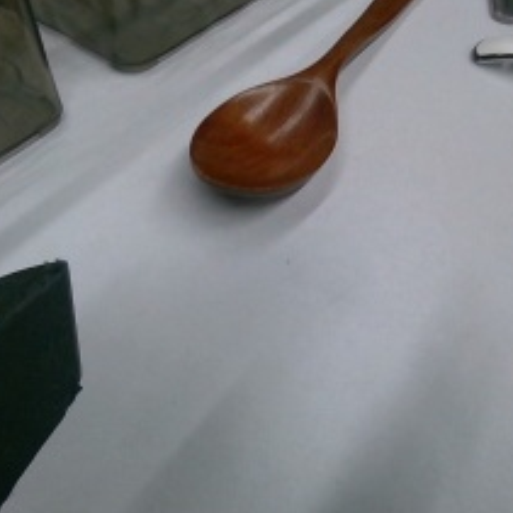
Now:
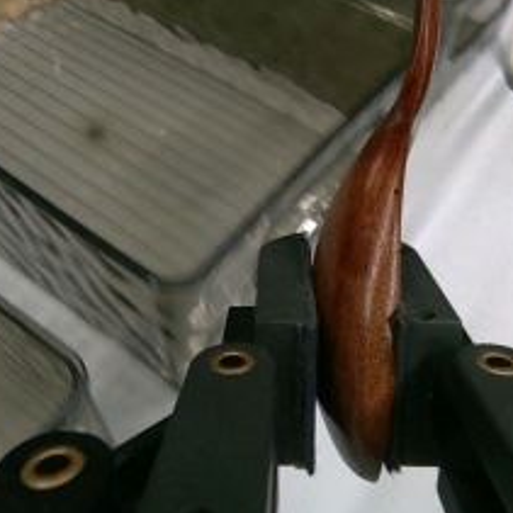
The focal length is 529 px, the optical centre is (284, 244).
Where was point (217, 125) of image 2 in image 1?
out of view
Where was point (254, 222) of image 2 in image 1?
out of view
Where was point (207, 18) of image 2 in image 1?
out of view
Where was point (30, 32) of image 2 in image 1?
out of view
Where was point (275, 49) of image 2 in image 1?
out of view
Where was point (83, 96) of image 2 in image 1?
out of view
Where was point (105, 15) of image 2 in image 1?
out of view
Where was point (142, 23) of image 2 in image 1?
out of view
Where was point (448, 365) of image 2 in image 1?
on the gripper
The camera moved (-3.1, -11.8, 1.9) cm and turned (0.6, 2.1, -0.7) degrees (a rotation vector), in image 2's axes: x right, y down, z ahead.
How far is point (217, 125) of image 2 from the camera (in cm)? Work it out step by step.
Match in image 1: out of view, so can't triangulate
Depth by eye ~ 27.5 cm
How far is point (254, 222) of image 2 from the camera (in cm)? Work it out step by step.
Match in image 1: out of view, so can't triangulate
Depth by eye ~ 14.3 cm
